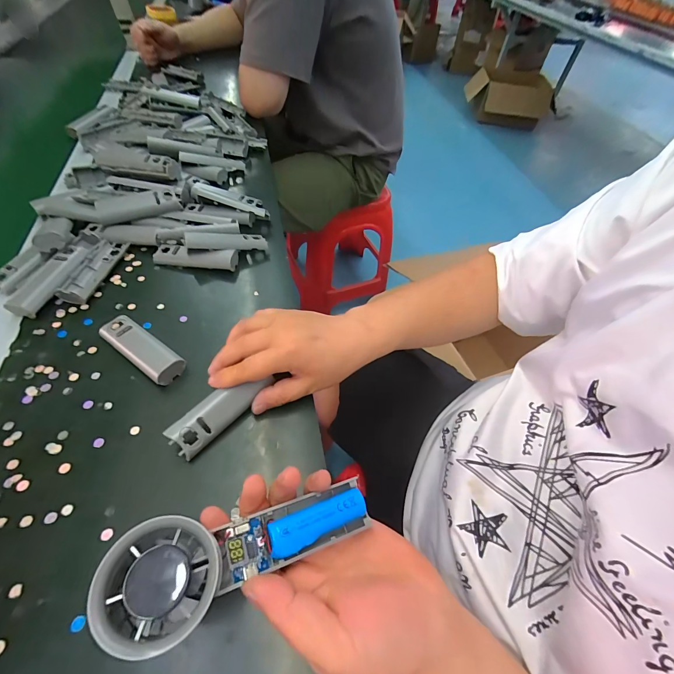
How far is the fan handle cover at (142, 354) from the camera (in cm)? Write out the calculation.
Edge pixels: (108, 322), (176, 377)
Real span ≈ 9.2 cm
Span in pixels = √((176 − 108)² + (377 − 322)²) = 87 px
Focal length ≈ 330 px
Depth = focal length × real span ÷ span in pixels = 330 × 9.2 ÷ 87 = 34.9 cm
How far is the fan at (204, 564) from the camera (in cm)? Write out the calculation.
Edge pixels: (94, 642), (357, 476)
Real span ≈ 18.3 cm
Span in pixels = √((357 − 94)² + (642 − 476)²) = 311 px
Depth = focal length × real span ÷ span in pixels = 330 × 18.3 ÷ 311 = 19.4 cm
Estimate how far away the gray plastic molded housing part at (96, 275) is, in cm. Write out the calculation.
Edge pixels: (120, 243), (67, 302)
Real span ≈ 9.8 cm
Span in pixels = √((120 − 67)² + (302 − 243)²) = 79 px
Depth = focal length × real span ÷ span in pixels = 330 × 9.8 ÷ 79 = 40.9 cm
